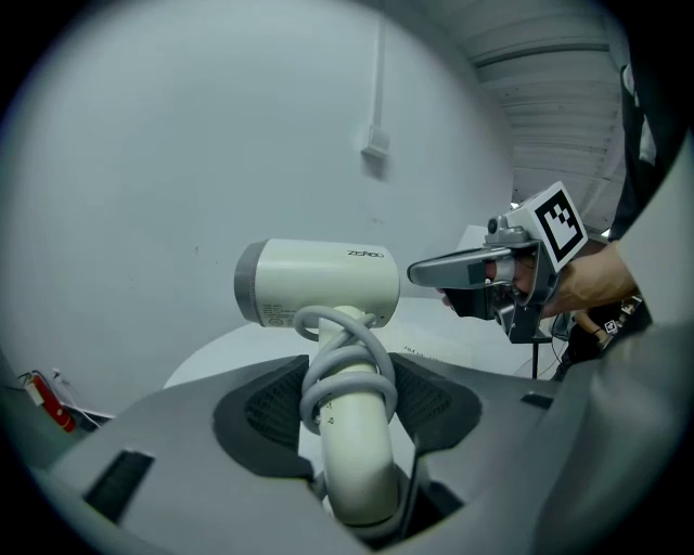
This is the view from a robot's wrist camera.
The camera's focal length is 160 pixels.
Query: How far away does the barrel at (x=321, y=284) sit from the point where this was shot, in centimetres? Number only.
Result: 10.4
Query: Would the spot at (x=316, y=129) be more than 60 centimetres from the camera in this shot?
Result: Nope
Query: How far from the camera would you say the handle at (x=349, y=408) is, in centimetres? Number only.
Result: 6.2
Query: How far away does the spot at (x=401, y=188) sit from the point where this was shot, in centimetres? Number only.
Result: 57.8
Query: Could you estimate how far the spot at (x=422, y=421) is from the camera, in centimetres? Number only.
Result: 5.6
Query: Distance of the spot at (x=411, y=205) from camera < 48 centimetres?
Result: Nope
